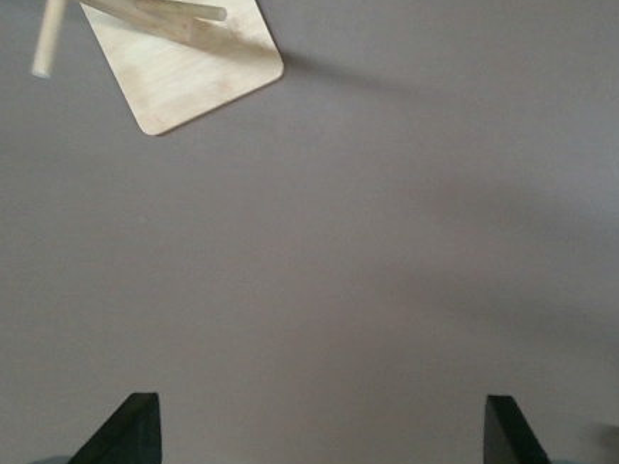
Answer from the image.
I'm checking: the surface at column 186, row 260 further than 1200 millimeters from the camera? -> no
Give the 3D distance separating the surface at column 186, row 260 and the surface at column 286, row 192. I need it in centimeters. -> 13.2 centimeters
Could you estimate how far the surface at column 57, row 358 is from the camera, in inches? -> 25.4 inches
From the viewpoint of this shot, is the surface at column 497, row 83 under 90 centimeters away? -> yes
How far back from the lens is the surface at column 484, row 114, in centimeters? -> 54.2 centimeters
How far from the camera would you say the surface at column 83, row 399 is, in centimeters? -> 65.0 centimeters
